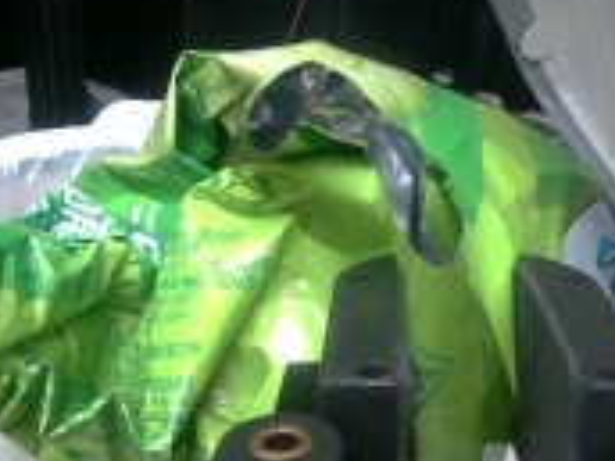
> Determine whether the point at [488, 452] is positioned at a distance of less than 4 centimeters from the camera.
Nope
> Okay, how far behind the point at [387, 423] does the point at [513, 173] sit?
3.8 centimeters
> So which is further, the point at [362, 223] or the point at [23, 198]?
The point at [23, 198]
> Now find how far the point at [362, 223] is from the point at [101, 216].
3.9 centimeters
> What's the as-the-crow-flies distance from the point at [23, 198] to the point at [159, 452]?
16.1 centimeters
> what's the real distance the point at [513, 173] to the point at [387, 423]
5.1 centimeters
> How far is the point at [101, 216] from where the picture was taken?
11.6 centimeters
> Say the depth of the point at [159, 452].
9.6 centimeters
